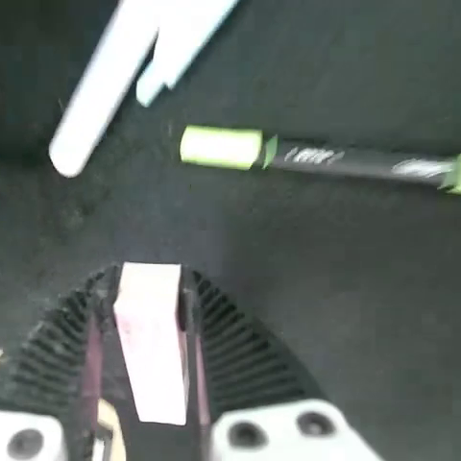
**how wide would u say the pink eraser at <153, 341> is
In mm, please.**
roughly 19 mm

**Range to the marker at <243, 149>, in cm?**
Looks like 14.8 cm.

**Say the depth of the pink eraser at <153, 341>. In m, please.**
It's roughly 0.127 m from the lens.

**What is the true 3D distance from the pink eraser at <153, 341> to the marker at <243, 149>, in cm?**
Around 7.0 cm.

